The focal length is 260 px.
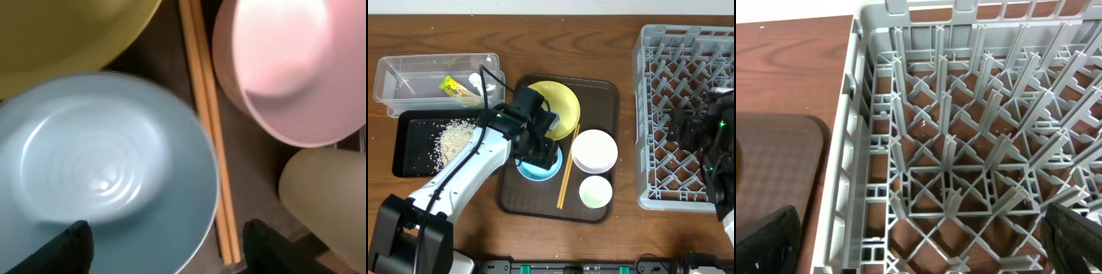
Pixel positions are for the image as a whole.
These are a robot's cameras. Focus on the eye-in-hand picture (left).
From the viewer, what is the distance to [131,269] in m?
0.147

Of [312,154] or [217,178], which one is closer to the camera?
[217,178]

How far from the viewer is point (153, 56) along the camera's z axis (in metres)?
0.160

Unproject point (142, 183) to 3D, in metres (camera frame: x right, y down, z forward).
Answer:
(-0.027, 0.031, 0.174)

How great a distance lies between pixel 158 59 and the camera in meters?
0.161

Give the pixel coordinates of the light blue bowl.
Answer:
[83,172]

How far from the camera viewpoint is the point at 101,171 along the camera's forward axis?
163mm

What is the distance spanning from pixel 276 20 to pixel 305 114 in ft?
0.219

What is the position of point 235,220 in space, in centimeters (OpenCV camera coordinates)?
(4.1, 6.5, 20.9)

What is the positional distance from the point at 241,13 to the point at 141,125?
9.7 centimetres

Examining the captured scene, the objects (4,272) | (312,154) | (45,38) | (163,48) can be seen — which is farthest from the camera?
(312,154)

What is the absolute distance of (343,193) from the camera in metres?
0.159

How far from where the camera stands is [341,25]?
0.183m

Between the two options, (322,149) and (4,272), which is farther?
(322,149)

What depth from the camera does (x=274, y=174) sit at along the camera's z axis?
0.212 metres

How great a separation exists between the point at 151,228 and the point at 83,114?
0.265 feet

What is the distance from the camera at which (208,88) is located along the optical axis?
0.573ft

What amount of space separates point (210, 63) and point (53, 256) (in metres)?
0.141
